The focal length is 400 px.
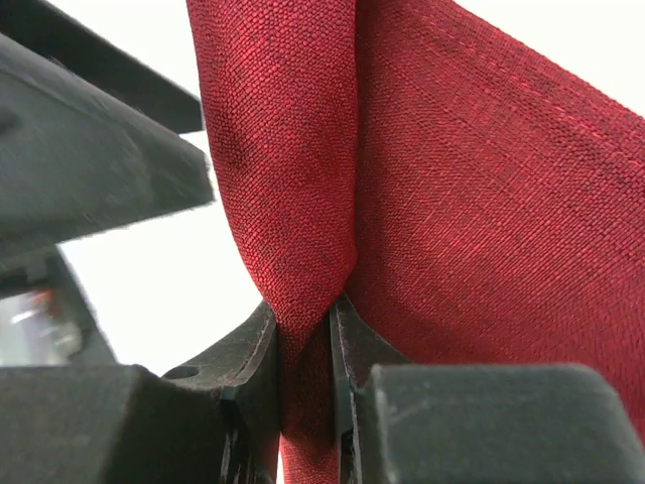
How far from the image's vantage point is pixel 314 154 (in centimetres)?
10.5

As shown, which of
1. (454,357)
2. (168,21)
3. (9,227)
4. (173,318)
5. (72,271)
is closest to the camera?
(9,227)

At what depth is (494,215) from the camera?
108 mm

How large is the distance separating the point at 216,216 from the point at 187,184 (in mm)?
122

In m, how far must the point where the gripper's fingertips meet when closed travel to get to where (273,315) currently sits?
0.037

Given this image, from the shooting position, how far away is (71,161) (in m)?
0.071

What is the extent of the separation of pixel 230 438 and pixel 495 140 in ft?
0.309

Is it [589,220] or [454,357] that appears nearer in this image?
[589,220]

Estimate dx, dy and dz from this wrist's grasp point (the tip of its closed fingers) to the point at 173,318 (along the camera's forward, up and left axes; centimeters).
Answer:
(10.3, -2.8, 9.1)

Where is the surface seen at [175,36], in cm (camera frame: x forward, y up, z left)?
(19.3, 10.2, 7.3)

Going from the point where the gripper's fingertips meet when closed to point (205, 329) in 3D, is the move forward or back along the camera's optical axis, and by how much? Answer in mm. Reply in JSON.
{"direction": "forward", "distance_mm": 80}

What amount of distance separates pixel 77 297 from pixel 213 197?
35.2cm

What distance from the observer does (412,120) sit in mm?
115

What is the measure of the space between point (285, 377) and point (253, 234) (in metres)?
0.042

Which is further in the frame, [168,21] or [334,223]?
[168,21]

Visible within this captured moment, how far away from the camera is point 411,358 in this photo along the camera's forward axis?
0.132 metres

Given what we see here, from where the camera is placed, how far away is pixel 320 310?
0.115m

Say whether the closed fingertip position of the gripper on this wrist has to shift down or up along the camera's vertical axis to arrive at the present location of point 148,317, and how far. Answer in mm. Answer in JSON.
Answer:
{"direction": "down", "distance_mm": 32}

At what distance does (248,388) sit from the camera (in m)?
0.074

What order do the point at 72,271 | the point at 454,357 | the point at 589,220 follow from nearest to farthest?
the point at 589,220, the point at 454,357, the point at 72,271

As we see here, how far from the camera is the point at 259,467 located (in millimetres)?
86

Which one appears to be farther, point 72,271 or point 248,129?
point 72,271

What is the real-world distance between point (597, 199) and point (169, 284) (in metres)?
0.225

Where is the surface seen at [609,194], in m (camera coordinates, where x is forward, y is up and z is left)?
(0.094, 0.012, -0.068)

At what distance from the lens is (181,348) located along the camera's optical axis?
0.253 meters

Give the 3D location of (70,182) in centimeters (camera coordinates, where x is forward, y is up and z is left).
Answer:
(7.2, 1.1, 4.7)

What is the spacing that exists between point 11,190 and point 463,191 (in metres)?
0.104
